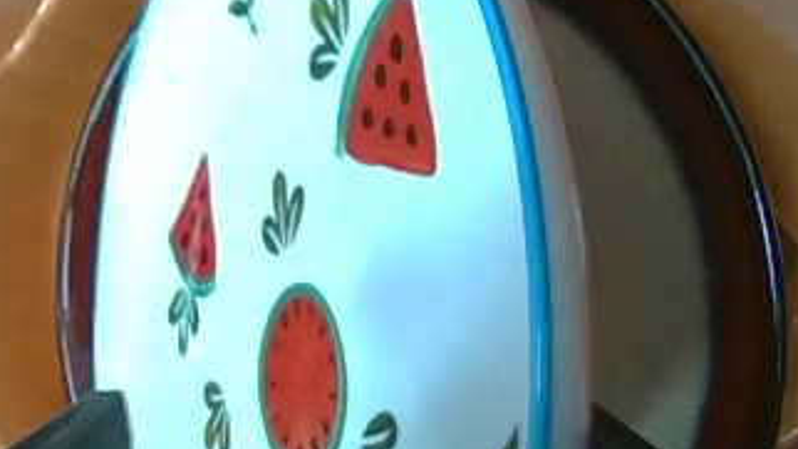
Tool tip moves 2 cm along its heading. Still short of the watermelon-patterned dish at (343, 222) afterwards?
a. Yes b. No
a
